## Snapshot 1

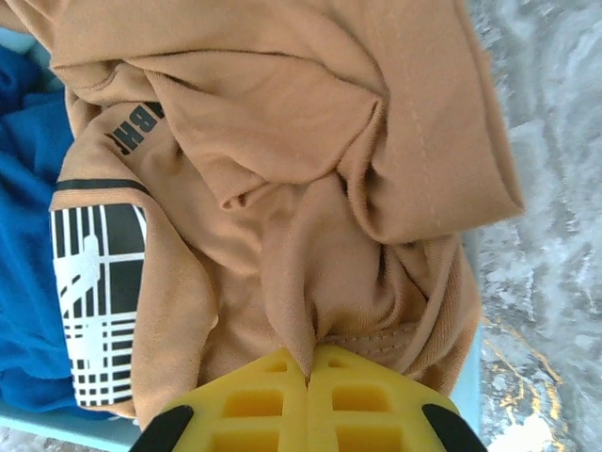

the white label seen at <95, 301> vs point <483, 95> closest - Point <483, 95>
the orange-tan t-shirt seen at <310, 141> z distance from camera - 96 mm
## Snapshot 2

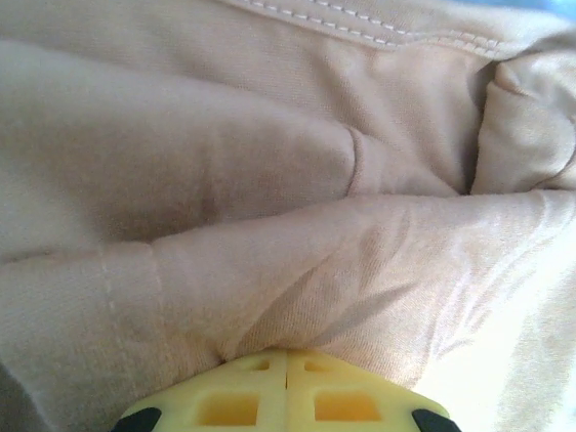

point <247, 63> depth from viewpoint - 86 mm
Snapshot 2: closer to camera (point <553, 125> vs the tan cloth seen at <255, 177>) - The tan cloth seen at <255, 177>
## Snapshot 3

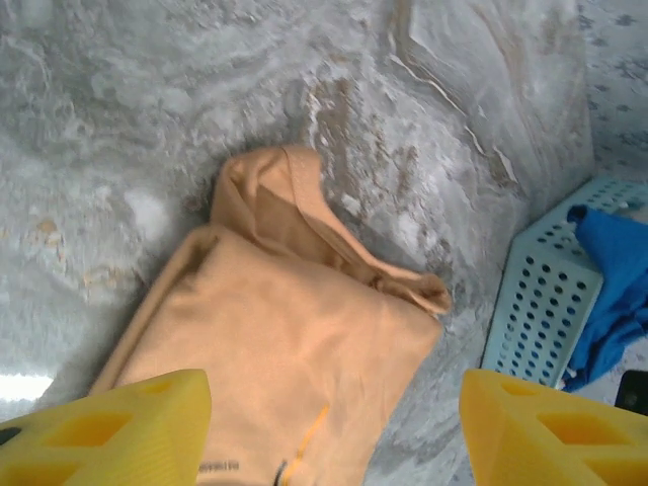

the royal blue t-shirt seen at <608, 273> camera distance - 311 mm
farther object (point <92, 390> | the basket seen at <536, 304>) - The basket seen at <536, 304>
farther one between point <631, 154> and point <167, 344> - Point <631, 154>
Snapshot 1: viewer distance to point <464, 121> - 81 mm
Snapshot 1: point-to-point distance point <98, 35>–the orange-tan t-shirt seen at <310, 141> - 67 mm
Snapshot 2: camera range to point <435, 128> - 105 mm
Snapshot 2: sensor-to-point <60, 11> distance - 72 mm
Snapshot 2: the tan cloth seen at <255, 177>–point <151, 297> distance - 33 mm
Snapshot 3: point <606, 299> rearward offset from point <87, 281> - 198 mm
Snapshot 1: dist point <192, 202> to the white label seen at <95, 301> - 40 mm
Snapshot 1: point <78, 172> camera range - 106 mm
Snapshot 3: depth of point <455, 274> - 326 mm
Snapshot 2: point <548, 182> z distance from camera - 113 mm
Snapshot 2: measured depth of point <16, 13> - 70 mm
